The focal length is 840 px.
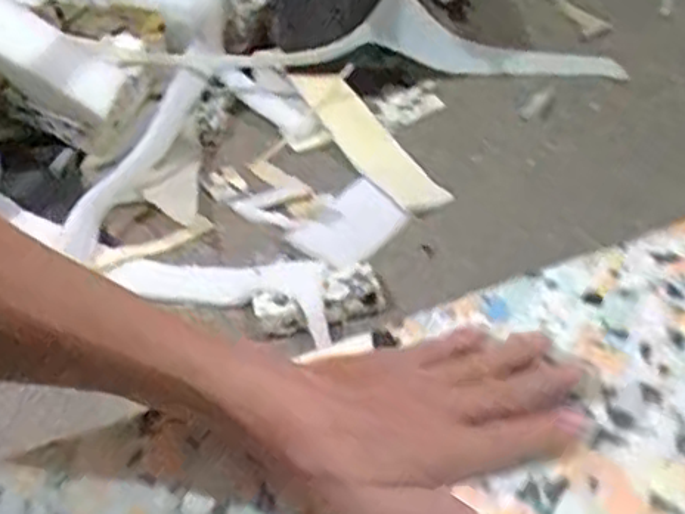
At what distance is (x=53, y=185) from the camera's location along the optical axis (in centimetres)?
82.9

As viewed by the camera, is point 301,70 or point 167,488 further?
point 301,70

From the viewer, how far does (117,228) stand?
31.29 inches

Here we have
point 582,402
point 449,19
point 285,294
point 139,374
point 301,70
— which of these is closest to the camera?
point 139,374

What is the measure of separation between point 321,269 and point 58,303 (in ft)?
1.049

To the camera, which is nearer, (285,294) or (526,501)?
(526,501)

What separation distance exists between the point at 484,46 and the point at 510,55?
1.39 inches

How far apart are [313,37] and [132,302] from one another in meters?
0.551

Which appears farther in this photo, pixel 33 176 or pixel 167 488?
pixel 33 176

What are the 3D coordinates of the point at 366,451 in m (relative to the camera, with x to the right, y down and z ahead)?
(0.011, 0.091, 0.393)

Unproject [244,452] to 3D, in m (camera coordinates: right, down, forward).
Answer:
(-0.047, 0.093, 0.401)

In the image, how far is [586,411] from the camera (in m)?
0.446

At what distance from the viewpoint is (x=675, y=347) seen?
0.476 m

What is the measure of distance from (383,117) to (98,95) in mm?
281

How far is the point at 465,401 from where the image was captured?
1.413 feet

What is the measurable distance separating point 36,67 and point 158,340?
0.432 meters

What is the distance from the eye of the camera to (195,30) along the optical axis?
0.881 metres

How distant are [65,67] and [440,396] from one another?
19.21 inches

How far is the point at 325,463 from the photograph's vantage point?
38.4 cm

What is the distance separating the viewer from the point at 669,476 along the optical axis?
1.389 feet

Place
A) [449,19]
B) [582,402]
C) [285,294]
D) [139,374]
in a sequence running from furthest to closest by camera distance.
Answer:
[449,19], [285,294], [582,402], [139,374]

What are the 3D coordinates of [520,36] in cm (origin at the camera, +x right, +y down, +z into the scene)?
(21.3, -26.4, 100.7)

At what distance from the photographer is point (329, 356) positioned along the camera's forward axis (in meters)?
0.457
